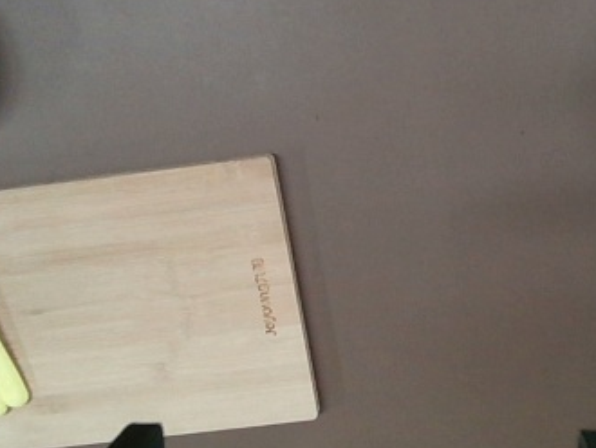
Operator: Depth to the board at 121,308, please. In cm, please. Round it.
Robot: 63
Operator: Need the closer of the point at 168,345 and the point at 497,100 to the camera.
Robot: point at 497,100
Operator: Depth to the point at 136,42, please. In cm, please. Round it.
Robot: 58
